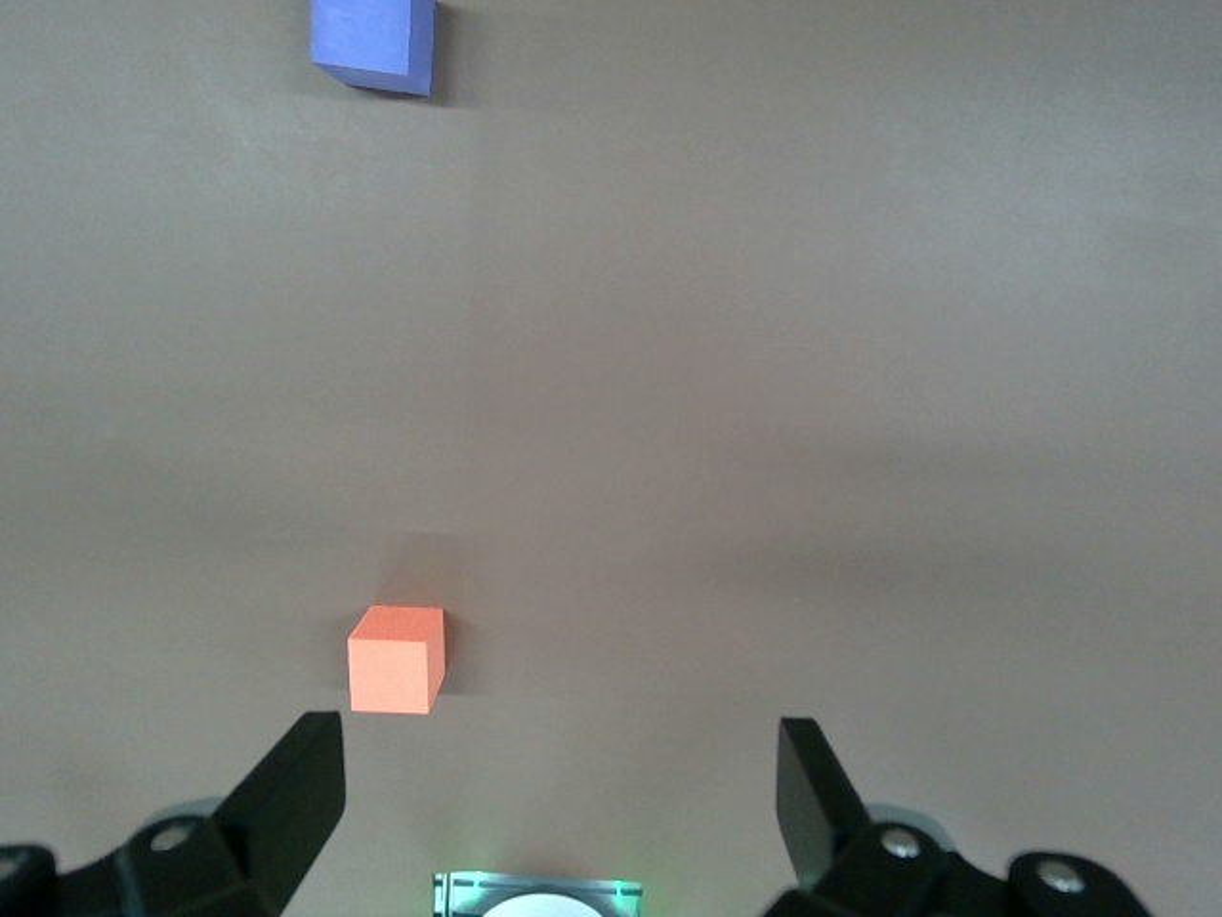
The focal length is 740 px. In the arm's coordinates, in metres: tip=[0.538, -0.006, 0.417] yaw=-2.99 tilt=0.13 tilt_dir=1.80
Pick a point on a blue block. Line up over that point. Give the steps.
Blue block: at (371, 42)
Going straight down, the gripper lands at: (590, 408)
Offset right in the image: about -0.127 m
Offset up in the image: about 0.239 m
Image right, in the arm's axes = (cos(yaw), sin(yaw)) = (cos(-2.99), sin(-2.99)) = (-0.989, -0.151)
Image up, in the arm's axes = (-sin(yaw), cos(yaw)) = (0.151, -0.989)
Move = offset right * image right + offset up * image up = -0.127 * (-0.989, -0.151) + 0.239 * (0.151, -0.989) = (0.162, -0.217) m
Goal = tip + move = (0.538, -0.006) + (0.162, -0.217) = (0.700, -0.223) m
Length of the move = sqrt(0.162^2 + (-0.217)^2) = 0.271 m
Lined up before the move (within 0.02 m)? 0.271 >= 0.02, so no
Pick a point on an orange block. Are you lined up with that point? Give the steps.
Orange block: at (396, 644)
Going straight down, the gripper lands at: (590, 408)
Offset right in the image: about -0.150 m
Offset up in the image: about -0.169 m
Image right, in the arm's axes = (cos(yaw), sin(yaw)) = (cos(-2.99), sin(-2.99)) = (-0.989, -0.151)
Image up, in the arm's axes = (-sin(yaw), cos(yaw)) = (0.151, -0.989)
Move = offset right * image right + offset up * image up = -0.150 * (-0.989, -0.151) + (-0.169) * (0.151, -0.989) = (0.123, 0.190) m
Goal = tip + move = (0.538, -0.006) + (0.123, 0.190) = (0.661, 0.184) m
Length of the move = sqrt(0.123^2 + 0.190^2) = 0.226 m
Lined up (within 0.02 m)? 0.226 >= 0.02, so no
